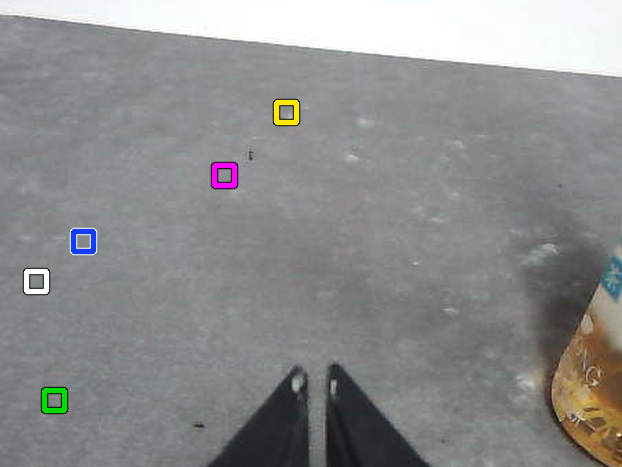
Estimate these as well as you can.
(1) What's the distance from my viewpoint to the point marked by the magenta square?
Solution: Approximately 0.432 m
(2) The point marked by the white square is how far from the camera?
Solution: Approximately 0.320 m
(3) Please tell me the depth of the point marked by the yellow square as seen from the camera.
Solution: Approximately 0.538 m
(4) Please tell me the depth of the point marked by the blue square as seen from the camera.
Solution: Approximately 0.352 m
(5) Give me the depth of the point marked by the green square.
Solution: Approximately 0.258 m
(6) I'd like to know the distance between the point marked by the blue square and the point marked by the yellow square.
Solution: Approximately 0.240 m
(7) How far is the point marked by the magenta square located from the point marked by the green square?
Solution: Approximately 0.209 m
